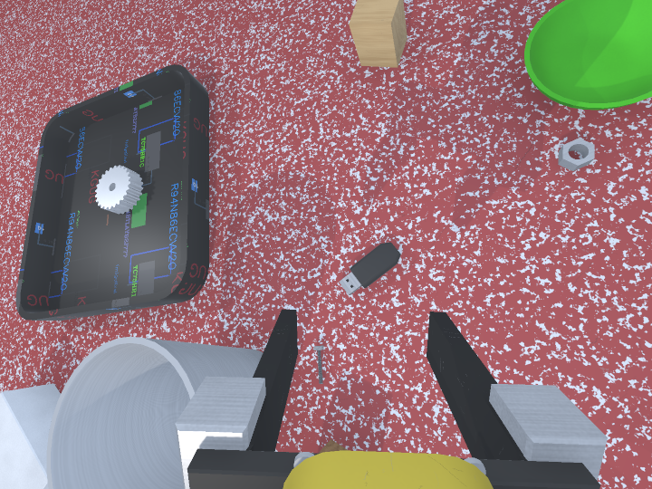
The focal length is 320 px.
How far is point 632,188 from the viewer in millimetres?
190

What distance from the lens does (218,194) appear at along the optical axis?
0.291 meters

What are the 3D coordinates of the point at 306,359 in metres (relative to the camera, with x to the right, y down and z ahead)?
(-0.014, 0.084, 0.231)

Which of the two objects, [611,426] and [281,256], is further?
[281,256]

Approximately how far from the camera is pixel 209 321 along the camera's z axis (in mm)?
264

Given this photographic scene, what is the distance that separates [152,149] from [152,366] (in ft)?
0.756

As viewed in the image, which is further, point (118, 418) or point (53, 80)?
point (53, 80)

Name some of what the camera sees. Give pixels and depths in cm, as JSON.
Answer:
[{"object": "bowl", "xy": [593, 53], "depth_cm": 21.0}, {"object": "tray", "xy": [136, 240], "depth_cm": 30.7}, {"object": "nut", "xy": [580, 148], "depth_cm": 20.0}, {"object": "gear", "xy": [119, 189], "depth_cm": 31.0}, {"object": "cup", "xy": [132, 412], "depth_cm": 19.1}, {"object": "USB stick", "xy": [370, 267], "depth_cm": 22.2}]

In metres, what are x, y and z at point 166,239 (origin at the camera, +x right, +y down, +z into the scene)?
(-0.148, -0.005, 0.295)

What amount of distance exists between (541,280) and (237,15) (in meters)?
0.375

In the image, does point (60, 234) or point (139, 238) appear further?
point (60, 234)

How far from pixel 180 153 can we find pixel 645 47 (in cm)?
36.3

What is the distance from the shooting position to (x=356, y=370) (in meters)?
0.218

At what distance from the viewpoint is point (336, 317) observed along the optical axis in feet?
0.756

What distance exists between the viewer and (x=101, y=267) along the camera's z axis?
1.031 feet

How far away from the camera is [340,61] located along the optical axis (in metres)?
0.280

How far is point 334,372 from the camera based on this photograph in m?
0.222

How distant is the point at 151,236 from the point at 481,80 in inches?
12.20
